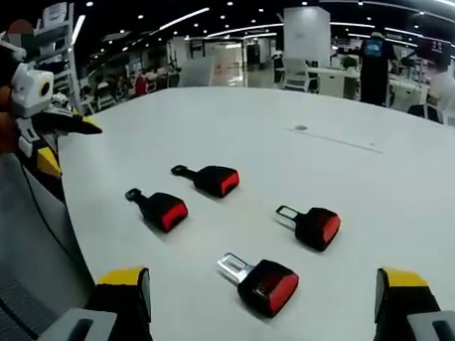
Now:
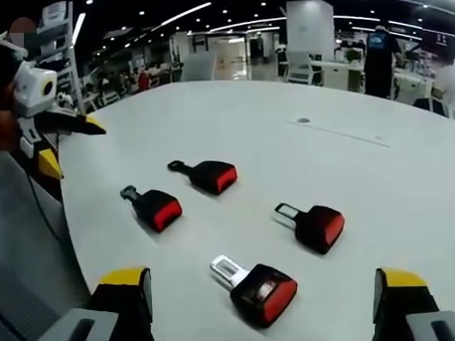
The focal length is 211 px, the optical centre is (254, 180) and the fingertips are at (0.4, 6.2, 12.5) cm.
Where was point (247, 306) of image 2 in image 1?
[254, 298]
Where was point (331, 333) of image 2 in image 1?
[330, 323]
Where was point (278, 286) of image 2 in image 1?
[282, 279]
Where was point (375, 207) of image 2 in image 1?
[369, 209]
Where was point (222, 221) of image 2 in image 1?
[226, 222]
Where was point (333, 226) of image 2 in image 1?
[329, 226]
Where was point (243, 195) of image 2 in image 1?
[246, 198]
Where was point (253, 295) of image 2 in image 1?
[260, 287]
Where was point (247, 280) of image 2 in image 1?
[253, 275]
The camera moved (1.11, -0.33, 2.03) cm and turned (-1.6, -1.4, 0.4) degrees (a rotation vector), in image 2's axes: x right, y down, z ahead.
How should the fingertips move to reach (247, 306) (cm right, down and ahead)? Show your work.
Match in image 1: (254, 298)
Lens distortion: too large to triangulate
Depth by eye ~ 16.0 cm
Right of the camera ~ -0.6 cm
Down from the camera ~ 11.0 cm
Offset = (right, down, depth) - fingertips = (-0.6, 11.0, 16.0) - (0.4, 6.2, 12.5) = (-1.0, 4.8, 3.5) cm
Would closing now pinch that exact spot? no
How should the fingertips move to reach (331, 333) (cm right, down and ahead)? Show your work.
Match in image 1: (330, 323)
Lens distortion: too large to triangulate
Depth by eye ~ 14.8 cm
Right of the camera ~ 7.2 cm
Down from the camera ~ 14.2 cm
Offset = (right, down, depth) - fingertips = (7.2, 14.2, 14.8) - (0.4, 6.2, 12.5) = (6.8, 8.0, 2.3) cm
Would closing now pinch that exact spot? no
